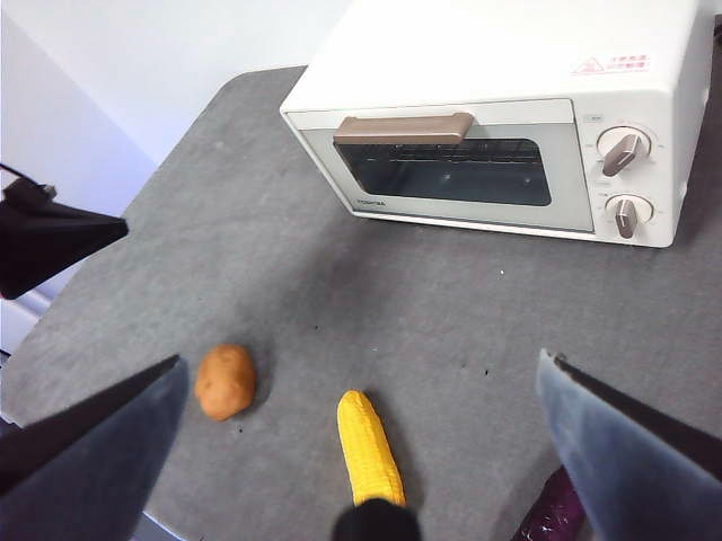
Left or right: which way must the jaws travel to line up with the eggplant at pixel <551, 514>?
Right.
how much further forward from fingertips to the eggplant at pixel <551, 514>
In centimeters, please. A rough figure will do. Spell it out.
Seventeen centimetres.
